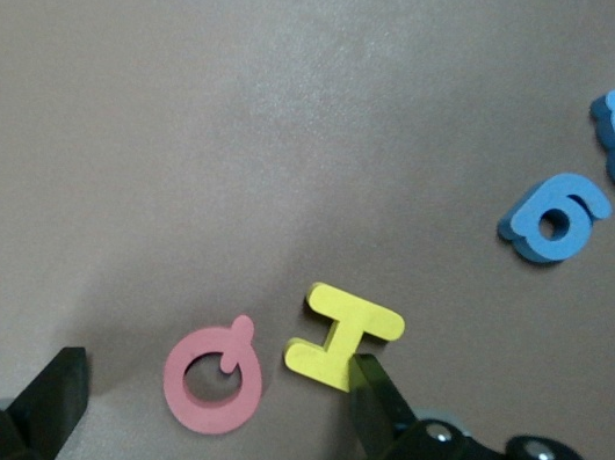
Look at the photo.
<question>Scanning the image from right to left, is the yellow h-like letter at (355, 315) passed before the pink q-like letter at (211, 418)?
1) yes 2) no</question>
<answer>1)</answer>
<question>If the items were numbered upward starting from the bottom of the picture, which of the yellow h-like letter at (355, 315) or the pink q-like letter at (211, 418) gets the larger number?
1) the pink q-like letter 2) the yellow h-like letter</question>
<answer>2)</answer>
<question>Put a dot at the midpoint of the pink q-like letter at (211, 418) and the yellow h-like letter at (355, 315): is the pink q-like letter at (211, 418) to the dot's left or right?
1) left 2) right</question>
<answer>1)</answer>
